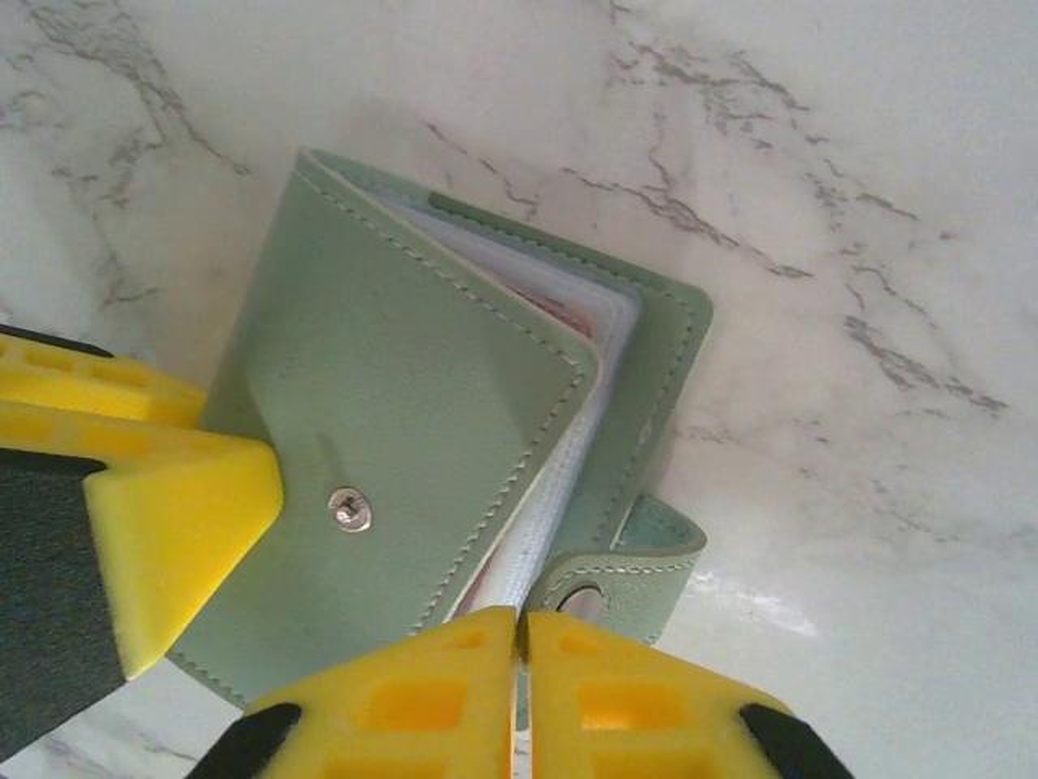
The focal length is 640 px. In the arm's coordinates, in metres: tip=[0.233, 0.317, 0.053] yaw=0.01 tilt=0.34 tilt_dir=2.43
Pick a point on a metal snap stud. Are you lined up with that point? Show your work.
Metal snap stud: pixel (351, 510)
Spot straight below the gripper: (556, 569)
Error right in the picture ≈ -0.034 m
Error up in the picture ≈ 0.011 m
Picture right, in the arm's axes = (cos(yaw), sin(yaw)) = (cos(0.01), sin(0.01)) = (1.000, 0.010)
Picture up, in the arm's axes = (-sin(yaw), cos(yaw)) = (-0.010, 1.000)
Move = error right · picture right + error up · picture up = -0.034 · (1.000, 0.010) + 0.011 · (-0.010, 1.000) = (-0.034, 0.011) m
New position = tip + move = (0.233, 0.317) + (-0.034, 0.011) = (0.199, 0.328) m
Length of the move = √((-0.034)² + 0.011²) = 0.036 m
Lined up (within 0.02 m)? 0.036 ≥ 0.02, so no
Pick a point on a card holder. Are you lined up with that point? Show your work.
Card holder: pixel (406, 382)
Spot straight below the gripper: (556, 569)
Error right in the picture ≈ -0.022 m
Error up in the picture ≈ 0.035 m
Picture right, in the arm's axes = (cos(yaw), sin(yaw)) = (cos(0.01), sin(0.01)) = (1.000, 0.010)
Picture up, in the arm's axes = (-sin(yaw), cos(yaw)) = (-0.010, 1.000)
Move = error right · picture right + error up · picture up = -0.022 · (1.000, 0.010) + 0.035 · (-0.010, 1.000) = (-0.022, 0.035) m
New position = tip + move = (0.233, 0.317) + (-0.022, 0.035) = (0.211, 0.352) m
Length of the move = √((-0.022)² + 0.035²) = 0.041 m
Lined up (within 0.02 m)? 0.041 ≥ 0.02, so no
